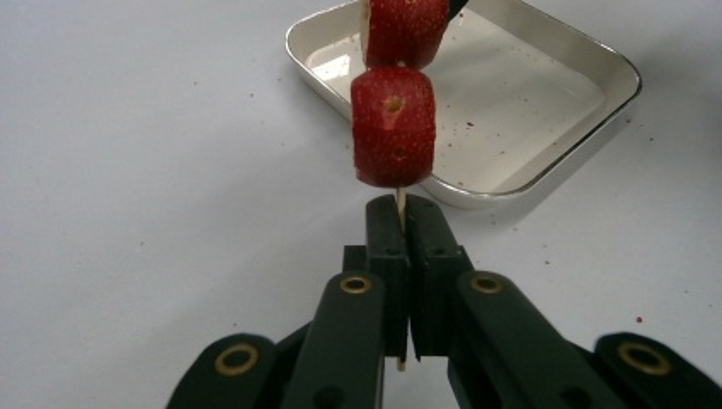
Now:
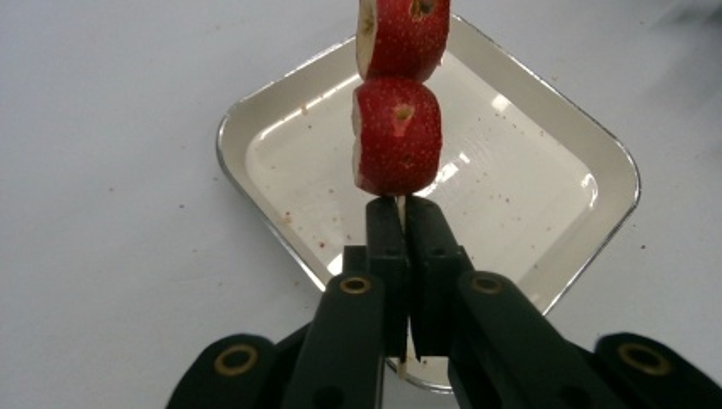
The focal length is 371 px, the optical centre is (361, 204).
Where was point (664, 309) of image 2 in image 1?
[673, 181]
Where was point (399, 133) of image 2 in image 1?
moved
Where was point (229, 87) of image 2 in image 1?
[288, 26]
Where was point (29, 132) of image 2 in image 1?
[132, 47]
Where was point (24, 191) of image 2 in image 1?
[126, 82]
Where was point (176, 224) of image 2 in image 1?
[245, 105]
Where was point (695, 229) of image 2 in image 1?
[696, 129]
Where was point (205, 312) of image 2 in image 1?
[269, 161]
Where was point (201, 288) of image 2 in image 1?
[266, 146]
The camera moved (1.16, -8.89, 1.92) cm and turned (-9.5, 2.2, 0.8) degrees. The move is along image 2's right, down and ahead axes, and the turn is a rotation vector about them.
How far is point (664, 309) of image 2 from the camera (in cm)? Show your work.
Same point in image 1: (673, 181)
Lens distortion: small
Without the rotation = (673, 181) rotated by (9.5, -2.2, -0.8) degrees = (656, 115)
Shift in y = 115 - 309 = -194 px
Pixels from centre = 115 - 204 = -89 px
Depth = (focal length * move down - pixels from centre * move ahead) / shift = (371 * (-8.89) - (-89) * 1.92) / (-194) = (-3298.19 - (-170.88)) / (-194) = -3127.31 / (-194) = 16.1 cm
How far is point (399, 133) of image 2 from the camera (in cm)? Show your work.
Same point in image 1: it moved, so can't triangulate
Depth by eye ≈ 8.6 cm
